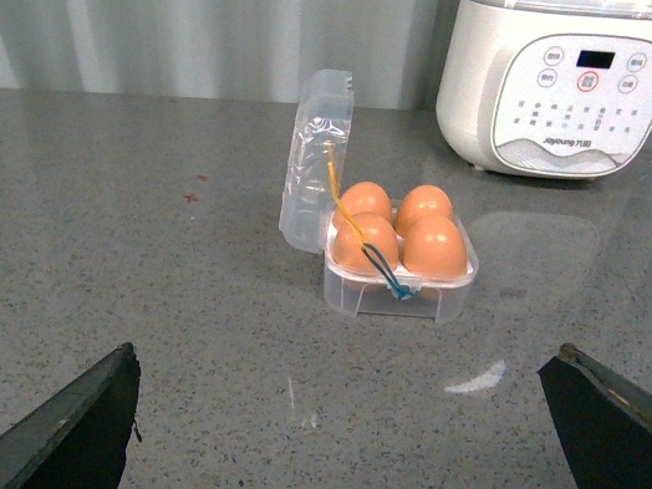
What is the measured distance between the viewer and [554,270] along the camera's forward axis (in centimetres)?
40.2

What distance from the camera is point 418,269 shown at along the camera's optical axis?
0.318 metres

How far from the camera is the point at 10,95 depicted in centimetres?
70.2

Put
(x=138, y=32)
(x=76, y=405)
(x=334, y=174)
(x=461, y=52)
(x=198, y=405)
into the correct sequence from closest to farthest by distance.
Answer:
(x=76, y=405)
(x=198, y=405)
(x=334, y=174)
(x=461, y=52)
(x=138, y=32)

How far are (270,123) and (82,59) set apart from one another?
0.306 m

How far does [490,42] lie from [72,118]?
1.677ft

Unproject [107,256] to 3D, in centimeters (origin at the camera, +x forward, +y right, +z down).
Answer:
(36.3, -16.4, 0.9)

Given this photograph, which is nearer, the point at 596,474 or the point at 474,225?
the point at 596,474

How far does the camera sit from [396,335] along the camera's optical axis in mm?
317

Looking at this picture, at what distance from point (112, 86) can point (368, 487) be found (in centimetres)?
70.6

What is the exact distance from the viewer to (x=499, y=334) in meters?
0.327

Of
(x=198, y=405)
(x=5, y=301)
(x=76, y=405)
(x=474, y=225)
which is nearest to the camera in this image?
(x=76, y=405)

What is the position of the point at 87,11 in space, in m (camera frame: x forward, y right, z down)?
(0.681, -0.334, -0.327)

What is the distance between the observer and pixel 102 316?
0.305m

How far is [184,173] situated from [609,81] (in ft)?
1.359

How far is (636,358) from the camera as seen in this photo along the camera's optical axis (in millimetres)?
318

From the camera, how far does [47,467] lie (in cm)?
6.6

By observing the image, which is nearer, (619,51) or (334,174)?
(334,174)

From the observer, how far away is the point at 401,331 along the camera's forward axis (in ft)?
1.048

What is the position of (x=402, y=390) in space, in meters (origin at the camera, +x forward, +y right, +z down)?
(0.277, 0.042, 0.081)

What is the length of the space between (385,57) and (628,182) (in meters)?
0.363

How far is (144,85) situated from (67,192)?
0.349 metres

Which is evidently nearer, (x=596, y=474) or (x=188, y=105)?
(x=596, y=474)
